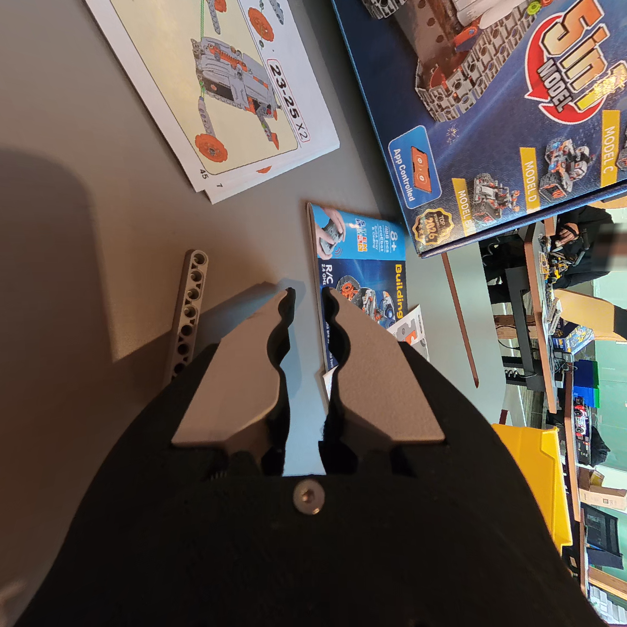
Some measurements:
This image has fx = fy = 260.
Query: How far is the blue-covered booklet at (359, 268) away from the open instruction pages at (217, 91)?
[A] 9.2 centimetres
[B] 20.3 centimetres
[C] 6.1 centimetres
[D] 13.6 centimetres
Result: D
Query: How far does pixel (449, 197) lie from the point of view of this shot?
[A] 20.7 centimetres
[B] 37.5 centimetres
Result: A
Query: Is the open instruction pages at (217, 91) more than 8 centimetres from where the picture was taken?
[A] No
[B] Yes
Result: B
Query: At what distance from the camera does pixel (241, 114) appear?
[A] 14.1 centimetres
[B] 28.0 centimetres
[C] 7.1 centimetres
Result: A
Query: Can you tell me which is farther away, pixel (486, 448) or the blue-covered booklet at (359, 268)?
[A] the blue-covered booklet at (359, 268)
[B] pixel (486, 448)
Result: A
